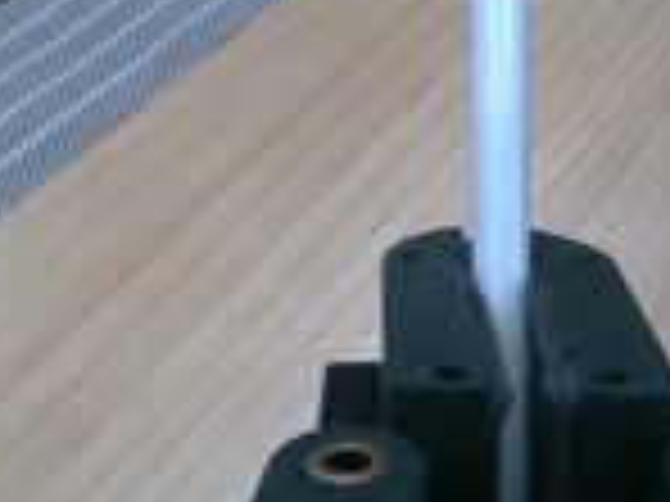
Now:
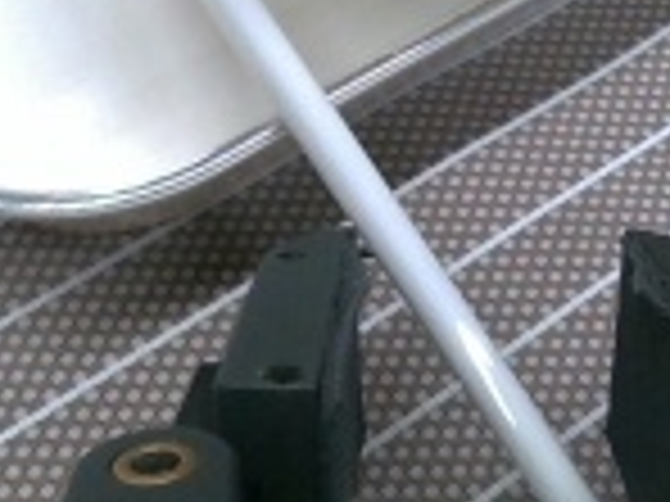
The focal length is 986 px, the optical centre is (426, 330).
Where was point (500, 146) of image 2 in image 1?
out of view
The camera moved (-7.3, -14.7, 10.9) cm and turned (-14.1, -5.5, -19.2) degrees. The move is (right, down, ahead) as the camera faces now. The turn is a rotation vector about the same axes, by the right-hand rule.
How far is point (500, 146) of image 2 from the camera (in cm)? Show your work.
Same point in image 1: out of view, so can't triangulate
Estimated depth ≈ 13.2 cm
